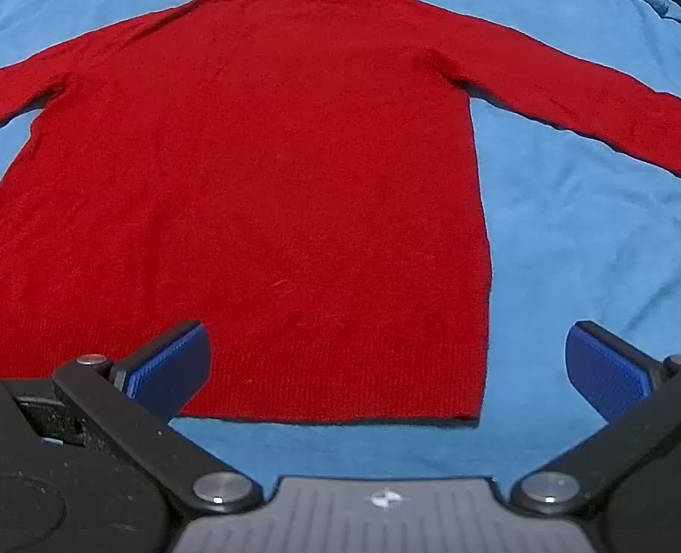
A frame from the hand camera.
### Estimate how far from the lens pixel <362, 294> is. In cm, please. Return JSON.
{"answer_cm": 40.9}

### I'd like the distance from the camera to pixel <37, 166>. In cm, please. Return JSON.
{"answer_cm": 51.8}

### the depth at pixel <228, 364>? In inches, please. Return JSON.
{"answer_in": 14.9}

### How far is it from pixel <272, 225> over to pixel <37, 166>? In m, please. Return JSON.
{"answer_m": 0.282}

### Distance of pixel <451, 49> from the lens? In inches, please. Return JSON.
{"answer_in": 22.9}

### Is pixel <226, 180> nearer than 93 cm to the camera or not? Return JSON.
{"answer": true}

